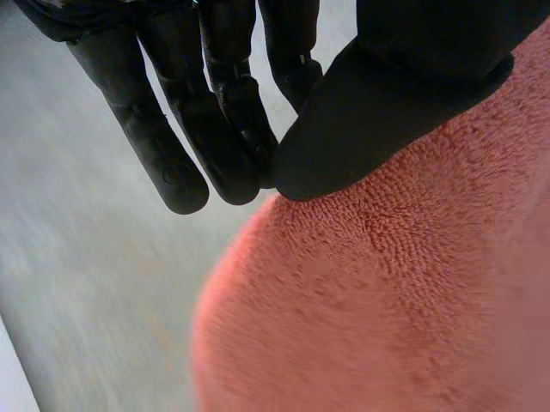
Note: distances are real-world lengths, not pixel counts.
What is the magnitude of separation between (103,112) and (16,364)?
0.567 meters

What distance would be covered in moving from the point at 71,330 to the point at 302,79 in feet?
2.188

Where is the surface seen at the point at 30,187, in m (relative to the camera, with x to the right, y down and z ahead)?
(-0.560, -0.049, 0.763)

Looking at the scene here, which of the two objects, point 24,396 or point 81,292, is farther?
point 81,292

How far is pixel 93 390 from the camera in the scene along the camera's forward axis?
0.564m

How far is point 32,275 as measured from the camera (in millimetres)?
669

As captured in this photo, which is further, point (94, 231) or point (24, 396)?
point (94, 231)

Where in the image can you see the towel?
[386,300]

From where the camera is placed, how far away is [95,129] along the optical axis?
2.664 feet

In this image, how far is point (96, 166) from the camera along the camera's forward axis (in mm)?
765

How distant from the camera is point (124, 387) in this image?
56.0 centimetres

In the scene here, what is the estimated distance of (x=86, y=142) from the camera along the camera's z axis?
0.798 meters

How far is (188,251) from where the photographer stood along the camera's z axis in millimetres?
649

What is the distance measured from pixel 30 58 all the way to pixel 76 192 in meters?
0.513

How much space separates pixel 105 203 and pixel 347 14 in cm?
76.1

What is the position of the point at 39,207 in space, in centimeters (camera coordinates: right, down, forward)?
(-52.0, -0.4, 73.7)

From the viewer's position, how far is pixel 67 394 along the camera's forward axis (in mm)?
565

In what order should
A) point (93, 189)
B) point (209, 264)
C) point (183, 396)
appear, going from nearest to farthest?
point (183, 396)
point (209, 264)
point (93, 189)
